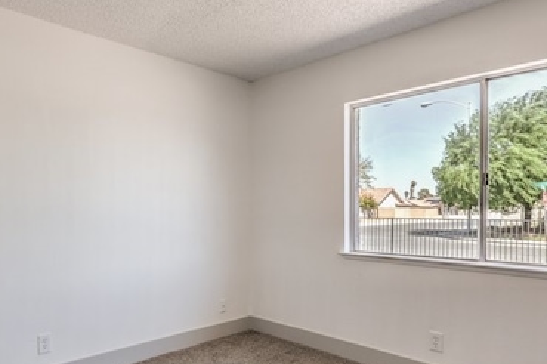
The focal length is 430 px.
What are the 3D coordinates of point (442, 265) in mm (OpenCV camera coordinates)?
(1106, 565, 3028)

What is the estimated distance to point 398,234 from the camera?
3370 mm

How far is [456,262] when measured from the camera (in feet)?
9.74

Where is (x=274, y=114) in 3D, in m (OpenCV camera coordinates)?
(-0.01, -0.62, 4.08)

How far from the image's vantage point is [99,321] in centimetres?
293

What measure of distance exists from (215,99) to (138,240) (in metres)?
1.50

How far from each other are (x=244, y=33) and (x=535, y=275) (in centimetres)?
238

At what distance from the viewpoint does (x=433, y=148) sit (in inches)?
128

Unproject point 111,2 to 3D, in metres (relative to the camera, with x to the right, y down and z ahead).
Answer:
(-0.99, -1.09, 2.55)

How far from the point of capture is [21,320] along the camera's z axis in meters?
2.52

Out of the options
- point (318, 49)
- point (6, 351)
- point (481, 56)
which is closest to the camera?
point (6, 351)

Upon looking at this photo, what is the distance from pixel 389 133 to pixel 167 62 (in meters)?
1.88

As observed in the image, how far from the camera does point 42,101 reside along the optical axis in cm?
270

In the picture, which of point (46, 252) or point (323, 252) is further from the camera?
point (323, 252)

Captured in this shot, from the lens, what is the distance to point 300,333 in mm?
3719

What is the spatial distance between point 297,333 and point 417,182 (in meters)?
1.60

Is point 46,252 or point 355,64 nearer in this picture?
point 46,252

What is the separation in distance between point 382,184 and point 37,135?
8.38 feet

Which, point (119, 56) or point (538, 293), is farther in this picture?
point (119, 56)

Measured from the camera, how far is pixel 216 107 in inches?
156

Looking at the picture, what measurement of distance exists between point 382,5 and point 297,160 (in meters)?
1.45

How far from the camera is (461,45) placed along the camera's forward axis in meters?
3.01

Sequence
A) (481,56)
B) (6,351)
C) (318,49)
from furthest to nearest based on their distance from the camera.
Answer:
(318,49) → (481,56) → (6,351)
